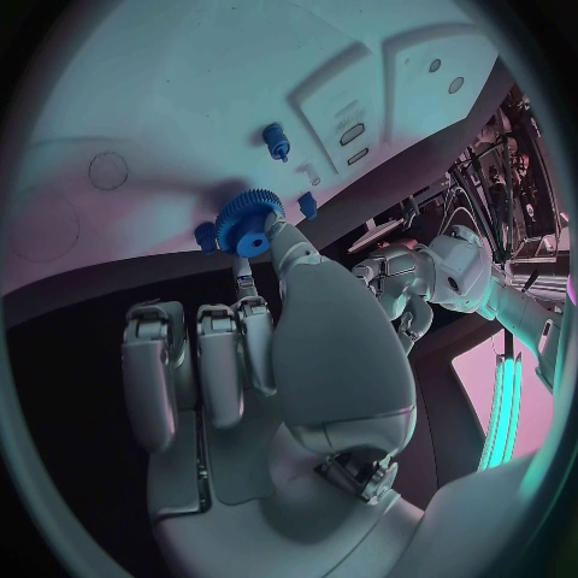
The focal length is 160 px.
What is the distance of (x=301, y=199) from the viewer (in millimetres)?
192

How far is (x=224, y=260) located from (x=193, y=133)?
0.227 meters

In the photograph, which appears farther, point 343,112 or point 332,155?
point 332,155

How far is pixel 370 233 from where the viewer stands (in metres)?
1.360

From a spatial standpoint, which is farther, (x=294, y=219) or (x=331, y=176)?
(x=294, y=219)

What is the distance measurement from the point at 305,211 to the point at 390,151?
13.4 cm

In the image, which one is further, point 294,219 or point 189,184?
point 294,219

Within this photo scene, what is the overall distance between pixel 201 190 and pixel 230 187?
2.5 centimetres

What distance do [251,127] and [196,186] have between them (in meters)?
0.053

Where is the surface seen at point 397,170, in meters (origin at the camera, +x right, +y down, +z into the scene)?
(0.204, -0.170, 0.220)

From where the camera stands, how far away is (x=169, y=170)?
7.6 cm

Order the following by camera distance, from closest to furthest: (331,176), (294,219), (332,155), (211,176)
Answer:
(211,176) → (332,155) → (331,176) → (294,219)

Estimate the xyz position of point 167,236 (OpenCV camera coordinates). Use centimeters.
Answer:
(-11.3, -4.1, 13.1)

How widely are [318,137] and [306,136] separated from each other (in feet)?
0.037

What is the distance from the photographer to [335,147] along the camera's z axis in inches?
4.62

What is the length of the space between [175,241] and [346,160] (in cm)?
19.0

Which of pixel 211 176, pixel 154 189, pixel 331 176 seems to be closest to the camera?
pixel 154 189

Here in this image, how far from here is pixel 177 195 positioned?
9.8 cm

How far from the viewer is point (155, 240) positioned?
0.124 metres

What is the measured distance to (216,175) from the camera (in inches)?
4.07

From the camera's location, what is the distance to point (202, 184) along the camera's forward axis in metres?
0.104

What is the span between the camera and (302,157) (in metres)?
0.127

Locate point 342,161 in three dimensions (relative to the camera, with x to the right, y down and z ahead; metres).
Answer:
(0.060, -0.104, 0.141)
